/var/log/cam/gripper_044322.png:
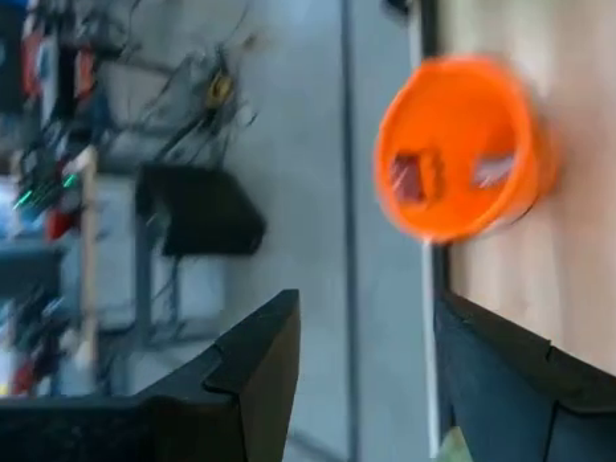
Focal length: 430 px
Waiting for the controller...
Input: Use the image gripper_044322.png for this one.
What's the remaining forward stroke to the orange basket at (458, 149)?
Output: Roughly 0.402 m.
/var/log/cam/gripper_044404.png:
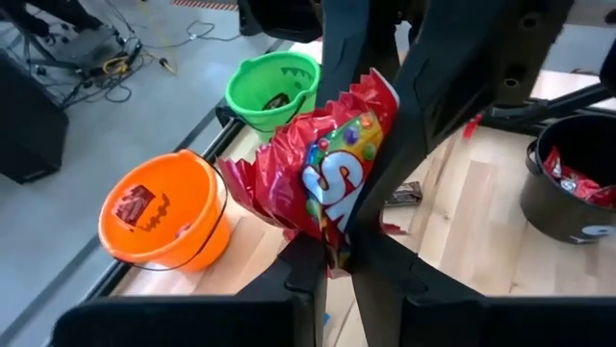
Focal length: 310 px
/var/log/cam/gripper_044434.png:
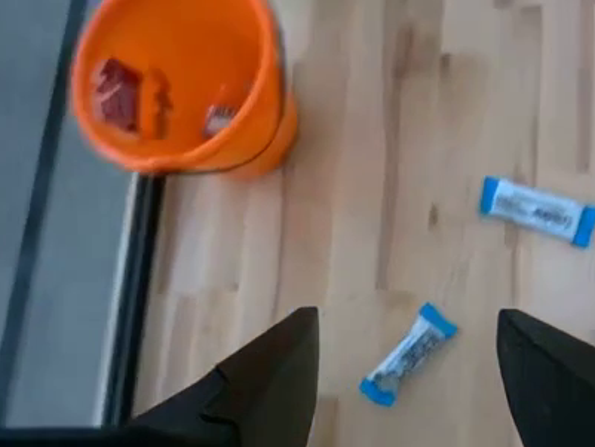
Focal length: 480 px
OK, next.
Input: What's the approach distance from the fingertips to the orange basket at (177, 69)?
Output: Roughly 0.371 m.
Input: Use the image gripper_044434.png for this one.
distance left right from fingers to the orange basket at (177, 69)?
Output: Left 0.185 m.
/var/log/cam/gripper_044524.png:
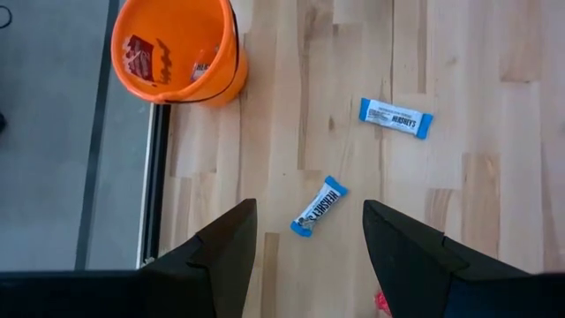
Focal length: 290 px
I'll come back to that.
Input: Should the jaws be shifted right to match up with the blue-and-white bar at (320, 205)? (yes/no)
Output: Yes.
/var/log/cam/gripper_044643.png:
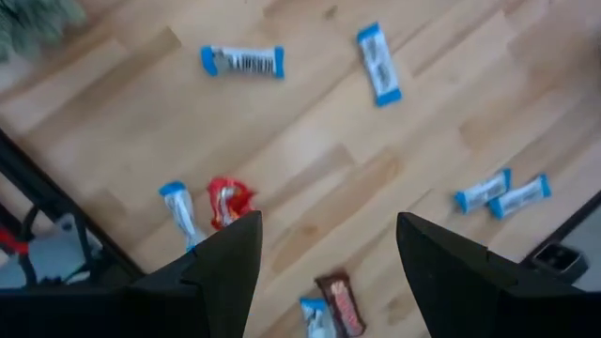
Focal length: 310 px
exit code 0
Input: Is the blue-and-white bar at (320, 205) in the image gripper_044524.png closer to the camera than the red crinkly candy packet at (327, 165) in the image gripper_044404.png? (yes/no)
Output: No.
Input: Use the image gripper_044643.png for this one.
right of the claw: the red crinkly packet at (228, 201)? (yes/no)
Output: No.
